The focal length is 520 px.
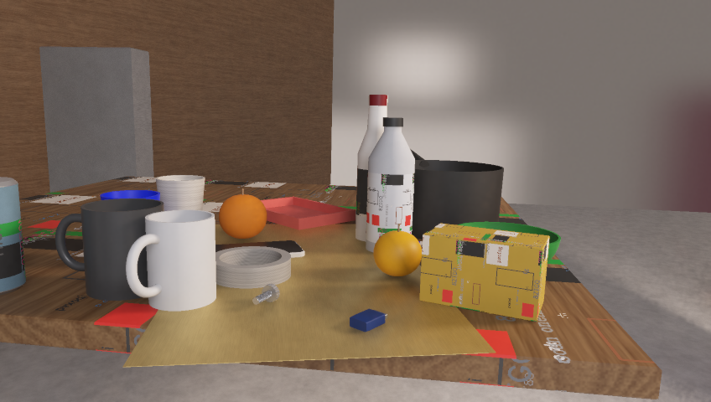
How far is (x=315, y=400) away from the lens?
1544 mm

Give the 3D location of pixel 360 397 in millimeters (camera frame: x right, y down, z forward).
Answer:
(16, 588, 1569)

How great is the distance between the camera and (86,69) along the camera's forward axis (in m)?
1.958

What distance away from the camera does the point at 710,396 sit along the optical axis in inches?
63.99

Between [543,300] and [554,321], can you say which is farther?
[543,300]

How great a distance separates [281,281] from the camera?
626mm

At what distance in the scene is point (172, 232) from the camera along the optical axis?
1.699ft

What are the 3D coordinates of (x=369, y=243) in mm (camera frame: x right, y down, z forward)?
(21, 63, 778)

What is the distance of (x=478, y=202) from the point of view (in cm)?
84.7

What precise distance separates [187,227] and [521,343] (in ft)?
1.110

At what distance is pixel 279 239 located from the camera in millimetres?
838

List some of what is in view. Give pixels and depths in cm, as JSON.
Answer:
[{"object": "box", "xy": [485, 270], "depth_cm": 54.2}, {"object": "mug", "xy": [109, 244], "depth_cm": 54.7}, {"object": "tray", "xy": [305, 210], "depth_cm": 106.4}]

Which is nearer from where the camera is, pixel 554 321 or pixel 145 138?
pixel 554 321

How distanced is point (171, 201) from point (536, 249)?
495mm

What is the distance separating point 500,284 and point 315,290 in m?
0.206

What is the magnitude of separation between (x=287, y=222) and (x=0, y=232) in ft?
1.483

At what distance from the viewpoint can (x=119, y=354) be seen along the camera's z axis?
1.797m

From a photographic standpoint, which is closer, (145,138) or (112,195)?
(112,195)
